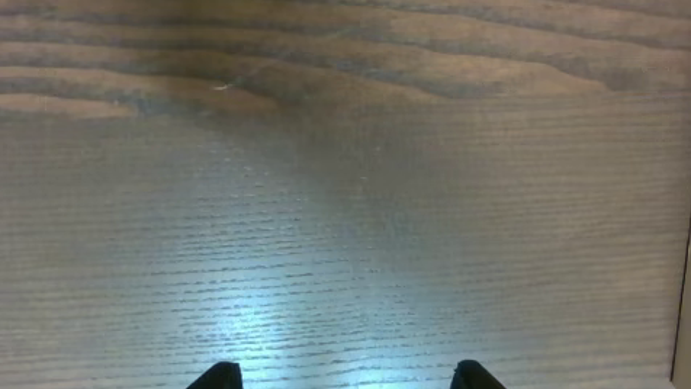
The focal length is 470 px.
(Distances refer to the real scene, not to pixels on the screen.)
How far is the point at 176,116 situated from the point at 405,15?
4.38 inches

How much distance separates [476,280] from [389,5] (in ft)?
0.459

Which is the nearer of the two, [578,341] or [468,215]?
[468,215]

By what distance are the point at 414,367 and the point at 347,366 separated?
0.036 m

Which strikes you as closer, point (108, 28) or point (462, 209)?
point (108, 28)

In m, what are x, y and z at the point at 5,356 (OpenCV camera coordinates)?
(-0.157, 0.075, 0.209)

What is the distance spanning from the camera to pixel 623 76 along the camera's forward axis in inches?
9.34

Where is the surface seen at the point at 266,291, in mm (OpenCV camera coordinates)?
(-38, 47, 225)

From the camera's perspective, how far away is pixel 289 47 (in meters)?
0.210

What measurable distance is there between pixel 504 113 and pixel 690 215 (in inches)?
4.88

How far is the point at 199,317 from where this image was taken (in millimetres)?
221

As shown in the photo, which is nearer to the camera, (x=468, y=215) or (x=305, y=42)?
(x=305, y=42)

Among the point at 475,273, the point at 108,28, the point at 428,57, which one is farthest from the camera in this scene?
the point at 475,273

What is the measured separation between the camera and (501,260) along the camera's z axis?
242 mm

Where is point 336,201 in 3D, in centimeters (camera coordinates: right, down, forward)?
(-0.5, 0.3, 22.4)

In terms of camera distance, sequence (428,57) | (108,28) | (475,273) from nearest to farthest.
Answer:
(108,28), (428,57), (475,273)

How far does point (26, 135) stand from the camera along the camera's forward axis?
0.198 metres

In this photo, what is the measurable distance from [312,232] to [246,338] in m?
0.062

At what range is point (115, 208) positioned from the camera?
0.208m

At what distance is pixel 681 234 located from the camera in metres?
0.256

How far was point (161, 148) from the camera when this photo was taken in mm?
208

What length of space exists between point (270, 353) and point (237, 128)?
4.33 inches

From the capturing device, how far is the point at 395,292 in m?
0.235
